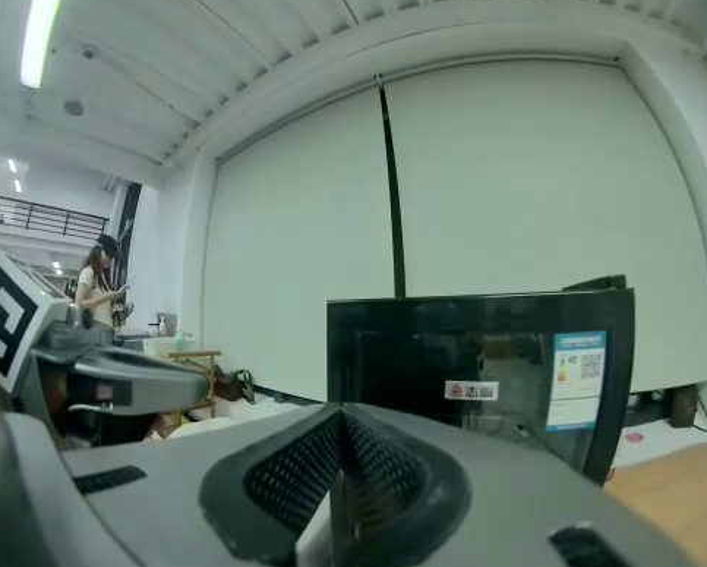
How far is the door seen at [479, 378] from me, looking through this camera?
[A] 11cm
[B] 21cm
B
Farther one, the spot at [183, 356] or the spot at [233, 248]?
[A] the spot at [233, 248]
[B] the spot at [183, 356]
A
I need to know which is nearer the camera, the spot at [457, 325] or the spot at [270, 352].
[A] the spot at [457, 325]
[B] the spot at [270, 352]
A
whats closer to the camera the spot at [196, 312] or the spot at [373, 126]
[A] the spot at [373, 126]
[B] the spot at [196, 312]
A
Give the 3D distance separating the door seen at [479, 378] and the spot at [373, 126].
[A] 147cm
[B] 264cm
A
The spot at [233, 312] — depth?
[A] 153cm
[B] 87cm
[C] 467cm
[D] 267cm
A
